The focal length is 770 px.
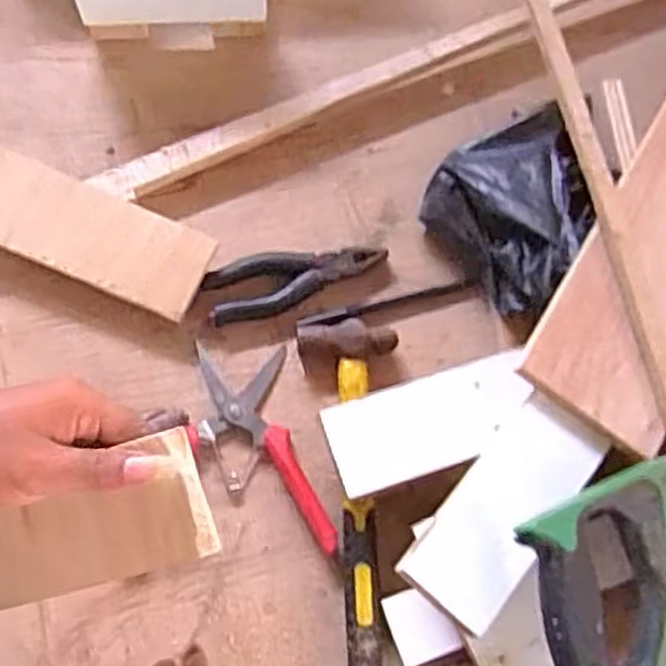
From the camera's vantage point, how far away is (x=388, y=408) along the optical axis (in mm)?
537

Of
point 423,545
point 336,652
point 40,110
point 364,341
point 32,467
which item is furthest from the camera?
point 40,110

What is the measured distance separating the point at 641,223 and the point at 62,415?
1.398 ft

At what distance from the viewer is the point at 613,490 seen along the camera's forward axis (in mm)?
475

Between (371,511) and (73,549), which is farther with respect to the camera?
(371,511)

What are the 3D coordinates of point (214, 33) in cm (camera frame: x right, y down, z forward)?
(-10.3, -25.8, 68.3)

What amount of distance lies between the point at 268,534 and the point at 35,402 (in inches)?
8.42

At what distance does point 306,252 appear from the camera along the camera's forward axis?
616 mm

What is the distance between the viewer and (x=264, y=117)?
2.106 ft

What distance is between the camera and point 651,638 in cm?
44.9

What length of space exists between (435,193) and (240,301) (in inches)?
7.05

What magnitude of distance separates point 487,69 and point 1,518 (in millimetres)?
543

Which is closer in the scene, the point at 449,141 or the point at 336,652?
the point at 336,652

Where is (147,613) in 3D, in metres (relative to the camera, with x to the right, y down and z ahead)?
(-0.130, 0.197, 0.532)

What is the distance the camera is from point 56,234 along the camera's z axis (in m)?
0.584

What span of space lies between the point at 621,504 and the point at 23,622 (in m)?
0.404

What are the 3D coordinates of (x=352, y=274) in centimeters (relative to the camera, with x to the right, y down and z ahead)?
(1.6, -4.6, 61.9)

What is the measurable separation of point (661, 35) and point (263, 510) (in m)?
0.559

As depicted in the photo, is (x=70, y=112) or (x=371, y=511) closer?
(x=371, y=511)

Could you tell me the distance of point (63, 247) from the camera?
1.912ft

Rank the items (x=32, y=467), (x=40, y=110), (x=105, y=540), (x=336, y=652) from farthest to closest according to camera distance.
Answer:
(x=40, y=110) → (x=336, y=652) → (x=105, y=540) → (x=32, y=467)

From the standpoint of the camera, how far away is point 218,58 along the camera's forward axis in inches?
26.84

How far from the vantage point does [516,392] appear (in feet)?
1.772
